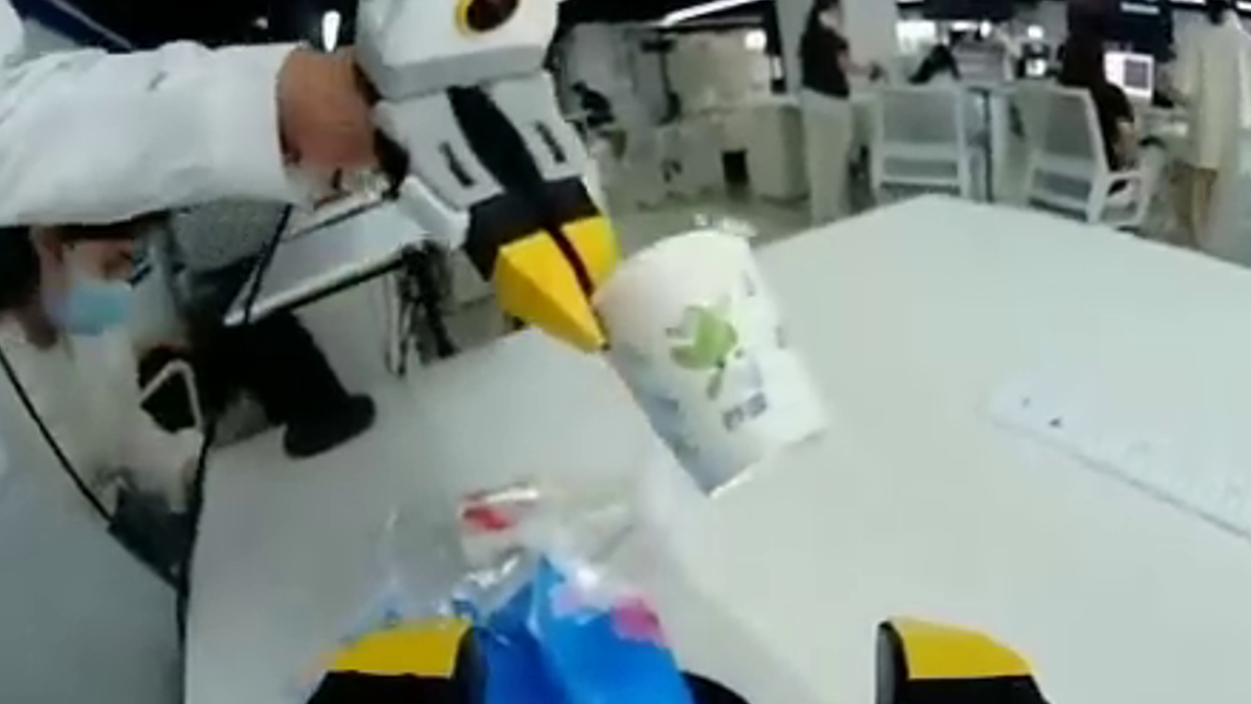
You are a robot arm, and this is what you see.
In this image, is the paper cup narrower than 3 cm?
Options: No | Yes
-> No
